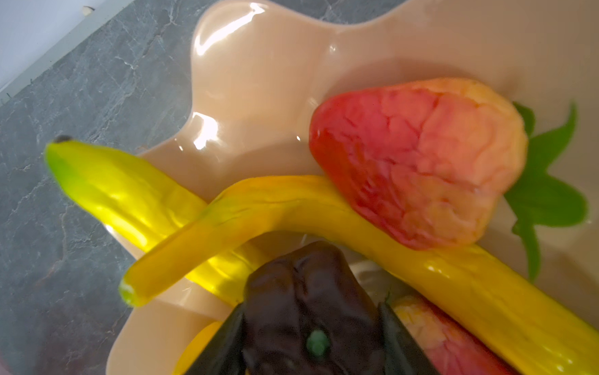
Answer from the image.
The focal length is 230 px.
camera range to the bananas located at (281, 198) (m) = 0.10
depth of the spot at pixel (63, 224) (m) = 0.25
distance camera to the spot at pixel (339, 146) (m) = 0.08
